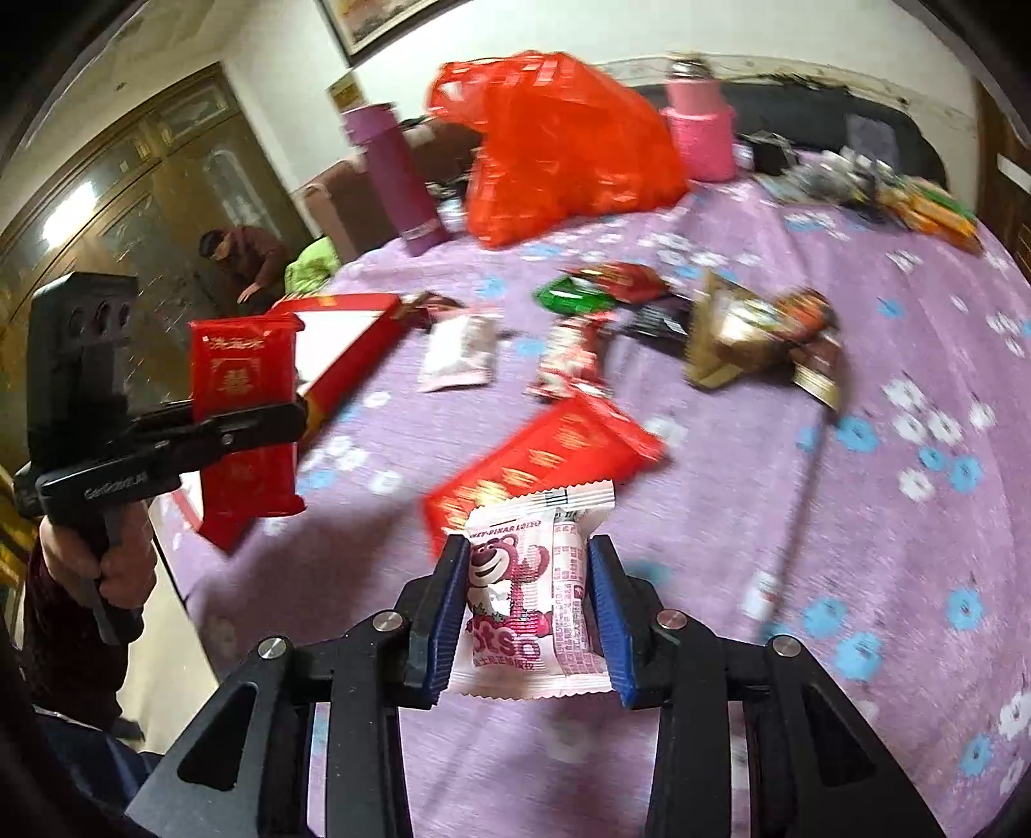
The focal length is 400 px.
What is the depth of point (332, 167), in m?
1.050
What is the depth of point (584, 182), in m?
0.351
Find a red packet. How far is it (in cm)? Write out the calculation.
Pixel: (581, 440)
Opposite edges: (423, 507), (632, 419)
Apparent size = √((632 − 423)² + (507 − 419)²) = 227 px
Actual size ≈ 11.5 cm
Distance = focal length × actual size ÷ apparent size = 400 × 11.5 ÷ 227 = 20.3 cm
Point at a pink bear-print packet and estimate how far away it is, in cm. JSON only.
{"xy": [524, 644], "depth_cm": 10.2}
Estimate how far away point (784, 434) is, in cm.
17.0
